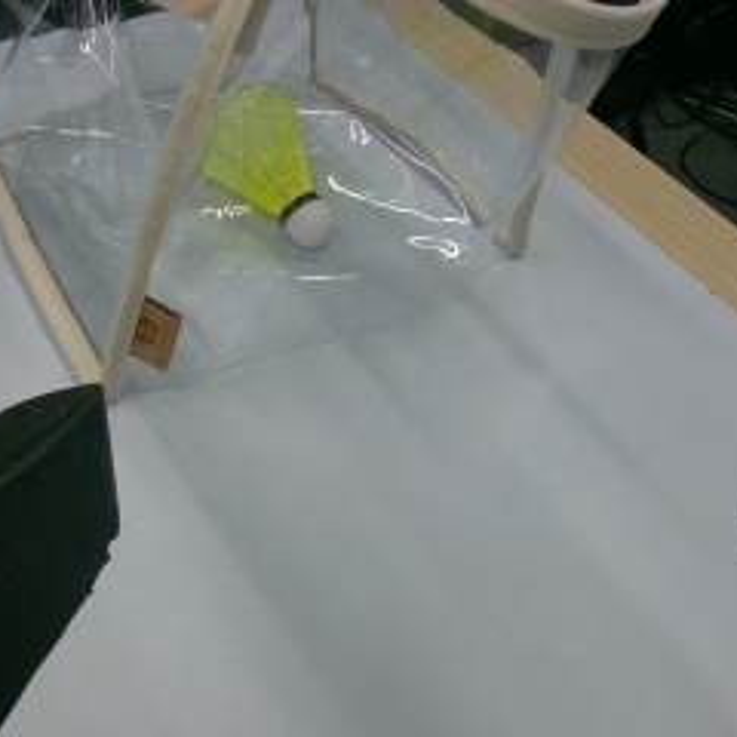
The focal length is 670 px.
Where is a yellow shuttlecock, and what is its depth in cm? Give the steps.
Position in the image: (253, 161)
Endpoints: (225, 186), (304, 160)
Apparent size = sqrt((304 - 225)^2 + (186 - 160)^2) = 83 px
Actual size ≈ 4.8 cm
Distance from the camera = focal length * actual size / apparent size = 670 * 4.8 / 83 = 38.7 cm
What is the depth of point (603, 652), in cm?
26.2
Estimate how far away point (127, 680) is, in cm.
23.5
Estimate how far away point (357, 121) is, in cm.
44.5
